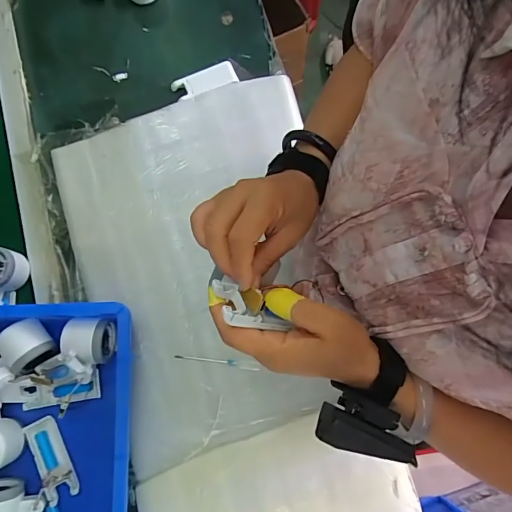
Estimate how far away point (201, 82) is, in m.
0.633
